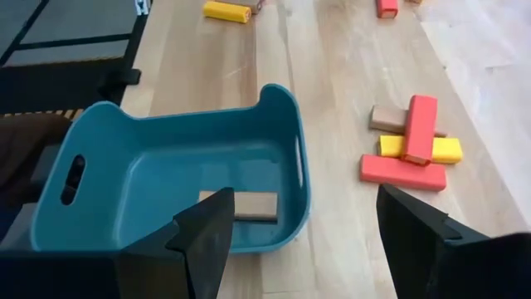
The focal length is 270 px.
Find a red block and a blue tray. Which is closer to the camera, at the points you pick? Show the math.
Red block: at (382, 169), depth ≈ 25.6 cm
Blue tray: at (161, 158), depth ≈ 30.0 cm
Comparison: 25.6 < 30.0
Closer: red block
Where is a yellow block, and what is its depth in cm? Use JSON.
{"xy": [446, 145], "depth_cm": 26.1}
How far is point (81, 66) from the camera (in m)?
1.719
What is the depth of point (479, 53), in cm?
33.6
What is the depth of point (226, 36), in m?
0.402
